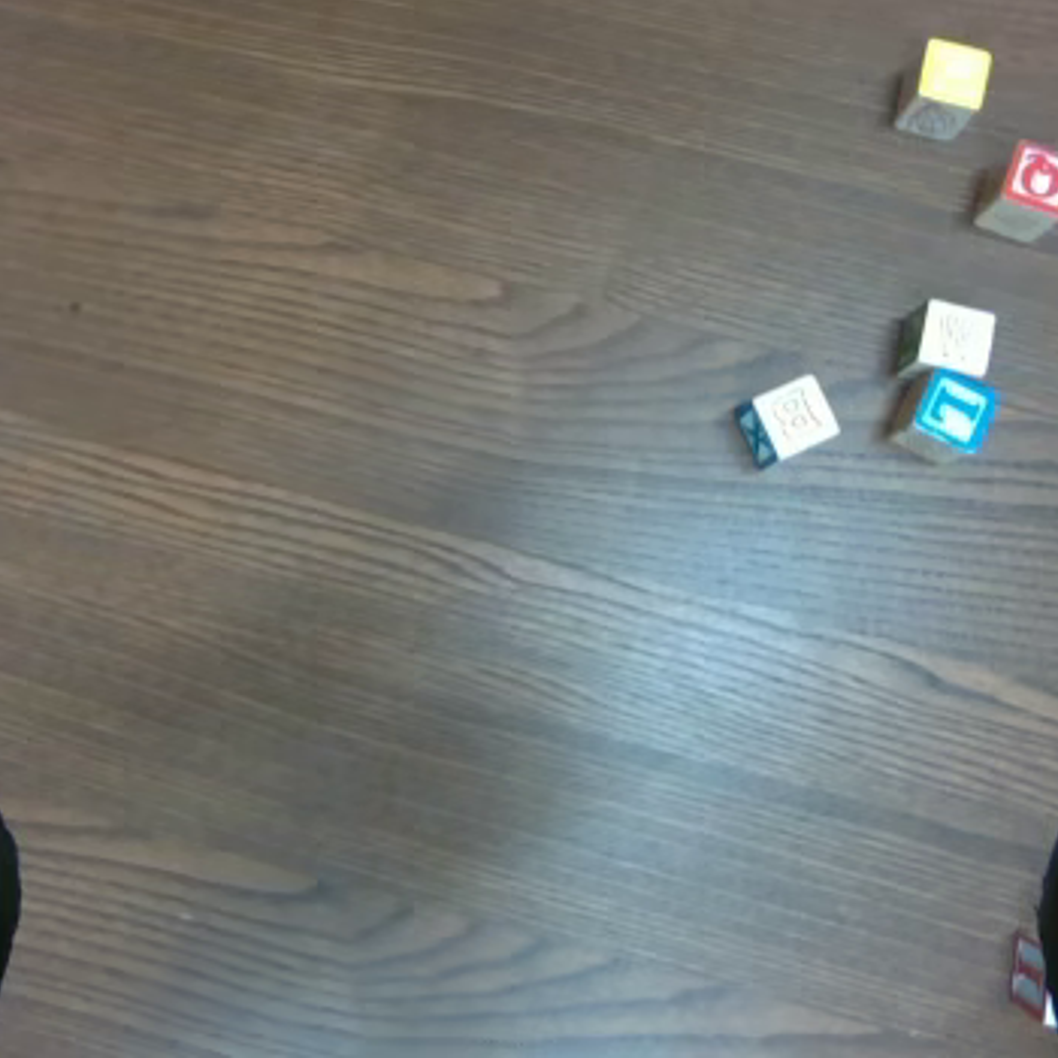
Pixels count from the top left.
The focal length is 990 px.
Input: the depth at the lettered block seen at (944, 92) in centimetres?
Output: 44.9 cm
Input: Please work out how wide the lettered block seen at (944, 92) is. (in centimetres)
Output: 3.7 cm
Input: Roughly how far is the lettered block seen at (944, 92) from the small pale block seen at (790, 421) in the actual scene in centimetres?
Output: 17.4 cm
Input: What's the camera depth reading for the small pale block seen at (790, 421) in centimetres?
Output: 42.8 cm
